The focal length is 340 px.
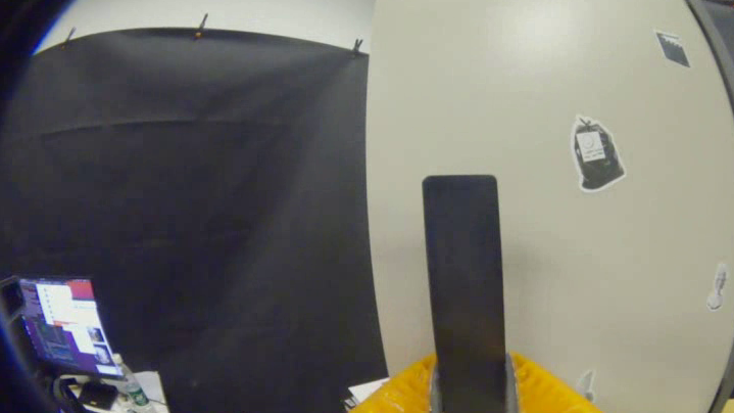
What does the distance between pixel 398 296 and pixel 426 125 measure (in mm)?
99

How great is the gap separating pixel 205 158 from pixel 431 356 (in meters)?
0.80

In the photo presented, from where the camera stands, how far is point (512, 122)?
161mm

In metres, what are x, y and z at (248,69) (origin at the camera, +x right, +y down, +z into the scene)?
(-0.359, -0.421, 0.799)

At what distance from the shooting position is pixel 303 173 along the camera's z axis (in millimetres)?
868

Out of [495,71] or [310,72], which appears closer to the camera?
[495,71]

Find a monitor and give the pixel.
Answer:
(59, 327)

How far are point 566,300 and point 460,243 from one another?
89 millimetres

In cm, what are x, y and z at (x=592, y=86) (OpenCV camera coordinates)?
(13.8, -9.5, 16.3)

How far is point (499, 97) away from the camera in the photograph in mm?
161

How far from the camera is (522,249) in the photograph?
0.16 m

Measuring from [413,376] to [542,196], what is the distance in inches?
4.98

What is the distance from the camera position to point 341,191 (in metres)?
0.92

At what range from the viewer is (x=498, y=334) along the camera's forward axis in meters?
0.13

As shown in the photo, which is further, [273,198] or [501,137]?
[273,198]

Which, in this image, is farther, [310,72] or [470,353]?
[310,72]

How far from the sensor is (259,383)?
770mm

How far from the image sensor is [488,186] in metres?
0.13
